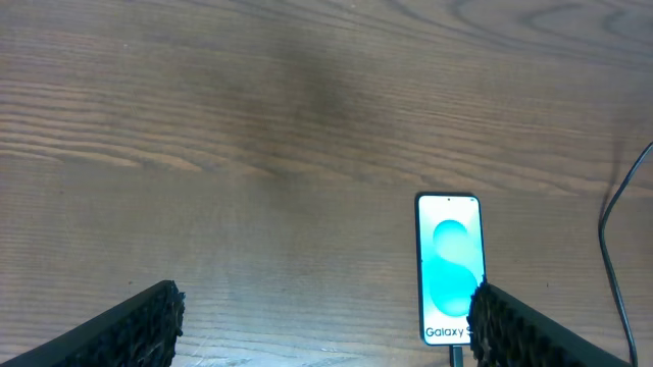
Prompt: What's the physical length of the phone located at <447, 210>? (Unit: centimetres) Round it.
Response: 16

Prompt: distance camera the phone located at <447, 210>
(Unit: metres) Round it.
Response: 0.37

